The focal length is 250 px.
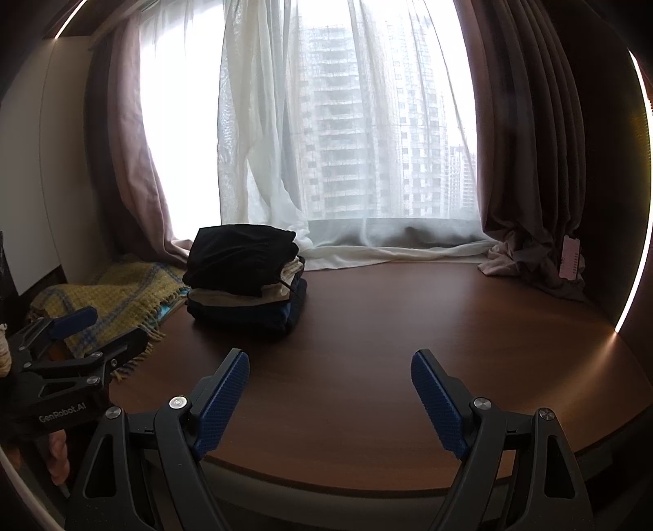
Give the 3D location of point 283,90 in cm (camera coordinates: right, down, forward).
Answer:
(-13.6, -55.3, 57.5)

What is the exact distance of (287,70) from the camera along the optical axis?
54.0 cm

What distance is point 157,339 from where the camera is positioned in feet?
1.557

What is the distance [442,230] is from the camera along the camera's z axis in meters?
0.764

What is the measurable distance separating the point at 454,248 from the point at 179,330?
812mm

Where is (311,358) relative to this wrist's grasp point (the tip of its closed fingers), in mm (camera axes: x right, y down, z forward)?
(-33, 102, 300)

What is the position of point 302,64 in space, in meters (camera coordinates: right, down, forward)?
(-0.079, -0.624, 0.531)

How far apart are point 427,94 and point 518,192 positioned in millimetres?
369

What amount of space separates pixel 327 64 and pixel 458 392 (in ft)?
2.624

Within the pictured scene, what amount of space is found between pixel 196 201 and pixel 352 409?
84.2 centimetres

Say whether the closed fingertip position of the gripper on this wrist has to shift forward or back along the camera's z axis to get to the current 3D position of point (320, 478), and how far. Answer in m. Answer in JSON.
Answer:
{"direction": "forward", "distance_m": 0.108}

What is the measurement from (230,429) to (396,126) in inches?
31.67

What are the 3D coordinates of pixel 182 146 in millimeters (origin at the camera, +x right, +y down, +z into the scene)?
(-515, -463, 679)

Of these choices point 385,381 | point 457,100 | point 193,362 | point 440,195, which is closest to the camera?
point 385,381

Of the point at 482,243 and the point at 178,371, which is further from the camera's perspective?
the point at 482,243

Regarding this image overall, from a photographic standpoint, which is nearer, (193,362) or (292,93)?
(193,362)

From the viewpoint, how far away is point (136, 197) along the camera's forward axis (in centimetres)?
62.5

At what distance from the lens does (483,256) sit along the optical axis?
0.725 m

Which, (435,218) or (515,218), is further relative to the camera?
(435,218)

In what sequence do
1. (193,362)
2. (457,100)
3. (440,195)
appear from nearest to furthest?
(193,362), (457,100), (440,195)

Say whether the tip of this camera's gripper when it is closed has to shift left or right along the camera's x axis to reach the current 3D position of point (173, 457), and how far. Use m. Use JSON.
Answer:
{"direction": "left", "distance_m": 0.046}

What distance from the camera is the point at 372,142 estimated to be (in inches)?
25.62

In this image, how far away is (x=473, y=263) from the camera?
2.257 feet

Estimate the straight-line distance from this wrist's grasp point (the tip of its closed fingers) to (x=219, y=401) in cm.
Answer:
6.5

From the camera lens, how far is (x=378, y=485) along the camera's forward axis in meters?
0.222

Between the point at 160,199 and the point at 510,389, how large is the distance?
42.02 inches

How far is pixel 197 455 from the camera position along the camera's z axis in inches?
2.25
